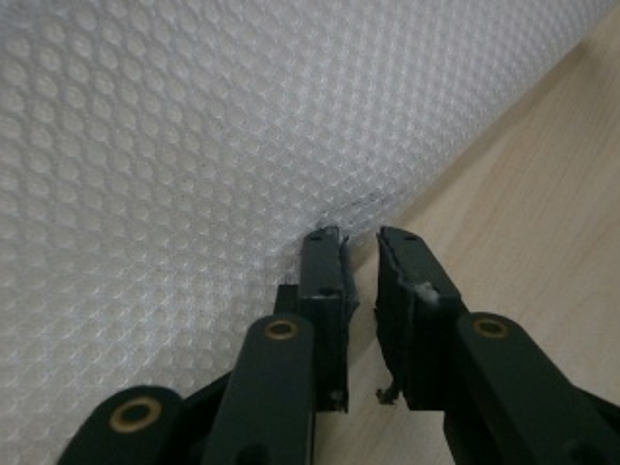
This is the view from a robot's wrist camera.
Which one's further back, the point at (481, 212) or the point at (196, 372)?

That's the point at (481, 212).

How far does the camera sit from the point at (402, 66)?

11.7 cm from the camera.

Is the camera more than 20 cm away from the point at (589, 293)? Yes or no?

No.

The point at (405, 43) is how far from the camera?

About 11.4 cm.

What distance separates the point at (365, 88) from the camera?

It's roughly 10.0 cm from the lens.

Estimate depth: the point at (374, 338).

Approximately 9.7 cm.

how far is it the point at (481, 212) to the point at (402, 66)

Roughly 5.0 cm in a straight line.

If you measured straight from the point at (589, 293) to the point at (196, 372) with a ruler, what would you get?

Roughly 11.2 cm in a straight line.

